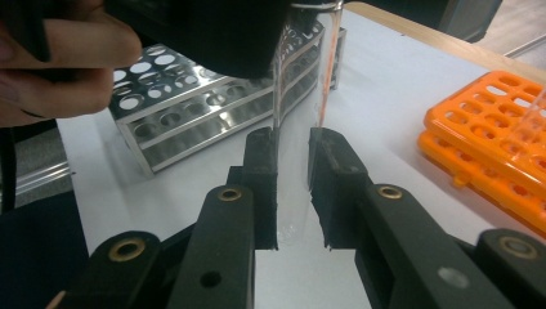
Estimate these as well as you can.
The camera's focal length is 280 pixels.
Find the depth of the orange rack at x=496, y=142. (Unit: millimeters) 214
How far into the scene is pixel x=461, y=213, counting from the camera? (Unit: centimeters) 22.8
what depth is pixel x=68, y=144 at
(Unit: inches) 11.6
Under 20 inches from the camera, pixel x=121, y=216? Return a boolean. true
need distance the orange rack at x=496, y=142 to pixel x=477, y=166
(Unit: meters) 0.027
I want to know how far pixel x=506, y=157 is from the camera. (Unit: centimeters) 20.4
